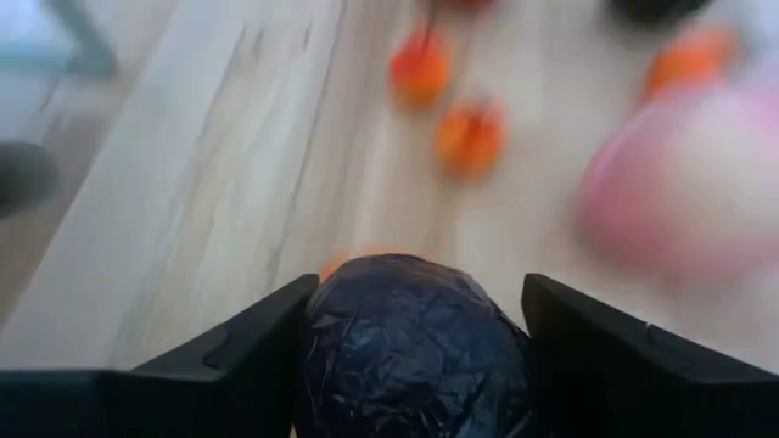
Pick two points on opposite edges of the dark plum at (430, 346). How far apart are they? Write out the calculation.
True span ≈ 4.7 cm
Edges: (301, 346), (528, 346)
Apparent span = 528 - 301 = 227 px
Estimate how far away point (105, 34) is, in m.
0.22
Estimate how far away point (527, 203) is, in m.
0.19
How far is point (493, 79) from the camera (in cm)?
21.7
